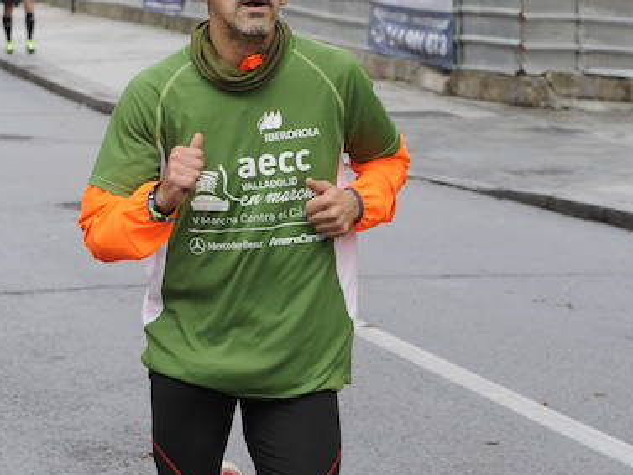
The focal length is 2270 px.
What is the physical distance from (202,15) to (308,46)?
3056cm

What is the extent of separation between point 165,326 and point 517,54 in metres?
17.4

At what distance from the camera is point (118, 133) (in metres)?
4.54

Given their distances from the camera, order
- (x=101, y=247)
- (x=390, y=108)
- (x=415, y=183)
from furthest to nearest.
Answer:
(x=390, y=108), (x=415, y=183), (x=101, y=247)

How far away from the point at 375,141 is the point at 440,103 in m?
17.5

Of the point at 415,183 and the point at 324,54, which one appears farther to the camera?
the point at 415,183

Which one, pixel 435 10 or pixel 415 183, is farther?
pixel 435 10

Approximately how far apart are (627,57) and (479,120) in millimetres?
2073

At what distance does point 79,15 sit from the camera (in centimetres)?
3998

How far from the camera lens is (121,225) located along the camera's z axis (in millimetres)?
4411

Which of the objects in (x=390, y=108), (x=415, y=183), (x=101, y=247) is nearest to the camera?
(x=101, y=247)

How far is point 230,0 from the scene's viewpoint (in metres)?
4.48

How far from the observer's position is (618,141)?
18889mm

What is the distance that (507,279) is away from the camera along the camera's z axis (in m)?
11.7

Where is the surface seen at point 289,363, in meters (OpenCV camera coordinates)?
(-0.05, 0.26, 4.60)

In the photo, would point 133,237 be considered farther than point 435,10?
No

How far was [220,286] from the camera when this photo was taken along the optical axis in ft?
15.1

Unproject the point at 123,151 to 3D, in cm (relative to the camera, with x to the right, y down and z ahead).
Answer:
(-38, -17, 451)

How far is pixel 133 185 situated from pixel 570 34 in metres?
17.6

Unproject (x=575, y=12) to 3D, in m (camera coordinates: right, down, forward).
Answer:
(2.46, -2.14, 21.68)

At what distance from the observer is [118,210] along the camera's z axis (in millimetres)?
4435

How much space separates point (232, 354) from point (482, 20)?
17843 millimetres

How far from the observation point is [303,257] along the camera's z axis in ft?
15.1
